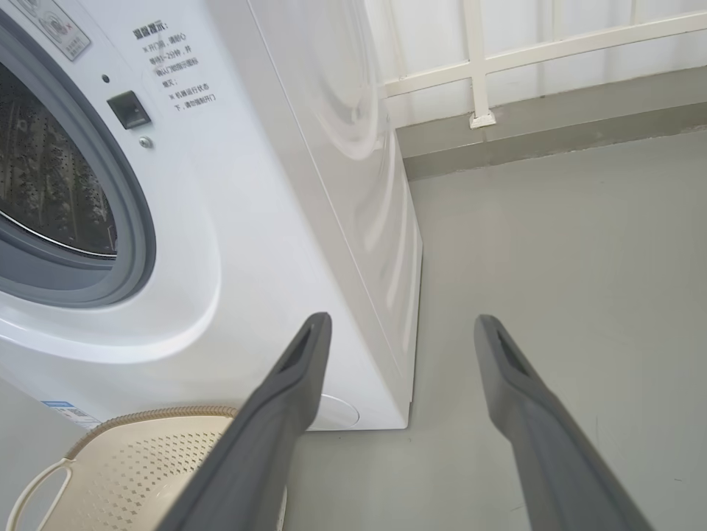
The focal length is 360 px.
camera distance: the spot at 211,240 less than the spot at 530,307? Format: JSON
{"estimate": true}
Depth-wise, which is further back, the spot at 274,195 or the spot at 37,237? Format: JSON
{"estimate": "spot at 37,237"}
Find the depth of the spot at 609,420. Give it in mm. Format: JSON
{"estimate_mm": 352}
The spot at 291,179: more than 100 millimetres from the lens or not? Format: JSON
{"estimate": true}
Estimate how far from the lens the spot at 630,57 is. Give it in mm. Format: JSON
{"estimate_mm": 719}
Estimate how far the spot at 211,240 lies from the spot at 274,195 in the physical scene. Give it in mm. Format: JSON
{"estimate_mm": 71}
